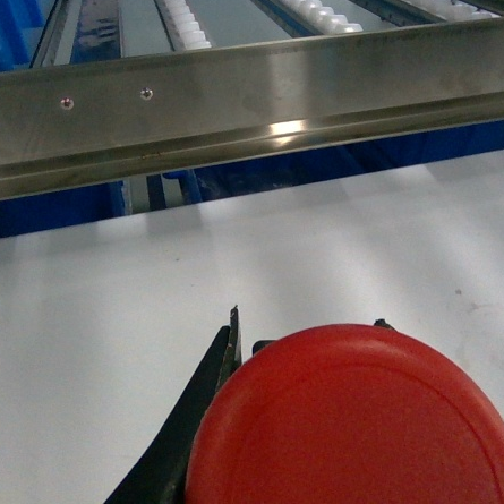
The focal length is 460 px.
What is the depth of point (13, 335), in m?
0.366
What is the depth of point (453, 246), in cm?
44.1
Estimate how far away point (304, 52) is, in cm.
34.4
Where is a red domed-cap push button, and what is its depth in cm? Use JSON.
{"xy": [349, 413], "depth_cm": 5.9}
